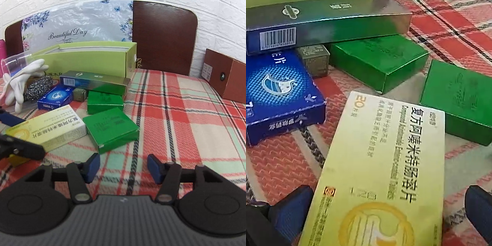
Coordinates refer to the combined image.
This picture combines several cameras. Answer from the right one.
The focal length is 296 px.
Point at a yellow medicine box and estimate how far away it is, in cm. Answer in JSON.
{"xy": [381, 187], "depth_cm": 14.3}
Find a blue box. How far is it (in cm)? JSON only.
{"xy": [274, 88], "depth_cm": 18.8}
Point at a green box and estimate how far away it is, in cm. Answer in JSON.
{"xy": [461, 99], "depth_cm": 21.0}
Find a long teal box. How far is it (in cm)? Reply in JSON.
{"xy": [326, 22], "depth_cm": 21.7}
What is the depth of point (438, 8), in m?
0.355
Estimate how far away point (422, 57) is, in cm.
24.6
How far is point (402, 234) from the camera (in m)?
0.127
